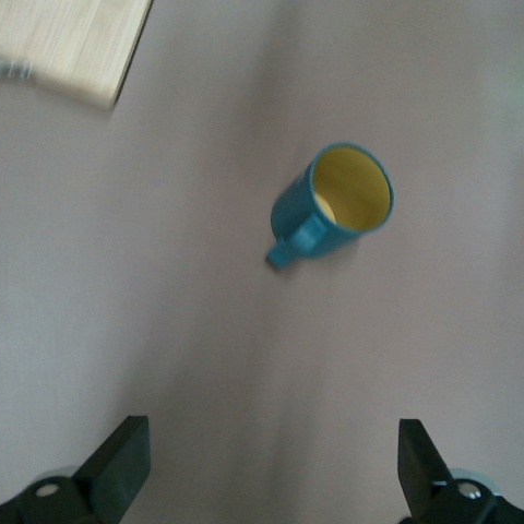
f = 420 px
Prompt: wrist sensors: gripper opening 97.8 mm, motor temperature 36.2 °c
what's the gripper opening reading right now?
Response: the gripper opening reads 97.8 mm.

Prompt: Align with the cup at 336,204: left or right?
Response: right

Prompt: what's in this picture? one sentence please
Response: a blue mug with a yellow inside sits on a plain pale surface, with two dark gripper fingers at the bottom and a light wooden corner at the top left.

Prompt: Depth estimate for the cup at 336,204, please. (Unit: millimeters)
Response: 413 millimetres

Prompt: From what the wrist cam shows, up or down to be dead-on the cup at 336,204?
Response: up

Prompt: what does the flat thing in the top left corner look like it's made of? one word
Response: wood

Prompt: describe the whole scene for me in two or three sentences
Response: the camera looks down at a smooth, pale greyish surface with a blue mug tilted near the middle, its yellow inside showing. a light wood-look piece pokes in at the top left corner. two black gripper fingers reach in from the bottom corners, and they aren't holding anything.

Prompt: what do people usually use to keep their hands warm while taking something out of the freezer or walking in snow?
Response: a pair of gloves

